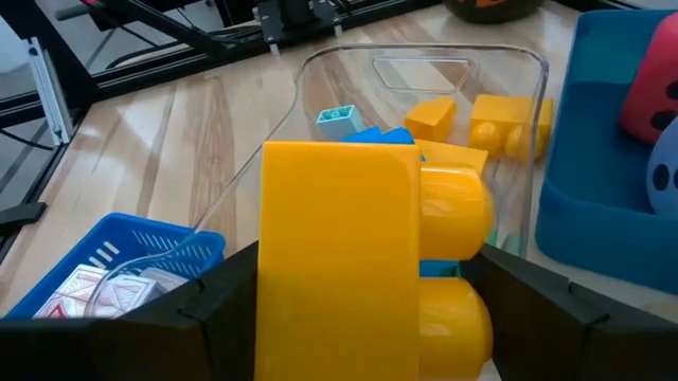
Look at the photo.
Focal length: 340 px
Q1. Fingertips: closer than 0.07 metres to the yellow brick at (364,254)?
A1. yes

